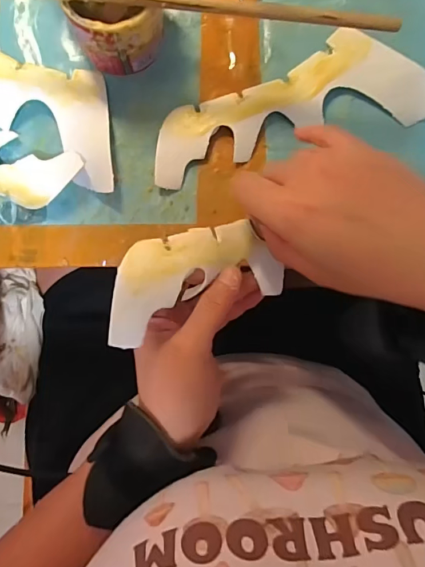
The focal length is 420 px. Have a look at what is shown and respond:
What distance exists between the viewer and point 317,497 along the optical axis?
234 mm

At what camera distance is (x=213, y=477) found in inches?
9.86

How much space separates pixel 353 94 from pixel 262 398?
256mm

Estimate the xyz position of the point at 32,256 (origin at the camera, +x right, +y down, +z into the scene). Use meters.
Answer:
(-0.140, -0.023, 0.314)

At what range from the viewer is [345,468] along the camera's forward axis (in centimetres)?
25.0

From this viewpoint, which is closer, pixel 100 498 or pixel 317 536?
pixel 317 536

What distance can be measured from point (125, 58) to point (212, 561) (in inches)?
11.74

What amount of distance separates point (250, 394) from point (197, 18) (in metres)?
0.31

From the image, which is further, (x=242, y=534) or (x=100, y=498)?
(x=100, y=498)

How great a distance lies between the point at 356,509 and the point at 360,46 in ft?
1.00

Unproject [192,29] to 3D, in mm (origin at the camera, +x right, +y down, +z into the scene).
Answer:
(-16, -199, 306)

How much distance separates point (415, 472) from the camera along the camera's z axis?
24.9cm

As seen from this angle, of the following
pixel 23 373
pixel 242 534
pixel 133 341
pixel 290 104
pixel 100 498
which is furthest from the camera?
pixel 23 373

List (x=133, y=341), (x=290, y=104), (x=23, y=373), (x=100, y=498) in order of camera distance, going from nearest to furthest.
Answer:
(x=133, y=341), (x=100, y=498), (x=290, y=104), (x=23, y=373)

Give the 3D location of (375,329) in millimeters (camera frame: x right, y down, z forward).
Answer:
(92, 24, 249)

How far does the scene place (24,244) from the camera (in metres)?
0.31

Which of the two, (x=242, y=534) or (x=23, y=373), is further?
(x=23, y=373)

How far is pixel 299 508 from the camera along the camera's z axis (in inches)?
9.02

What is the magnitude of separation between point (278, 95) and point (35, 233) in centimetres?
21.5

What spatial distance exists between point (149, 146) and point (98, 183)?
5.1 centimetres

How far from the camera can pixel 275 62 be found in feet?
1.03

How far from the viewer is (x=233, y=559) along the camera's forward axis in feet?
0.68

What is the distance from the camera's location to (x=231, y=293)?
262mm
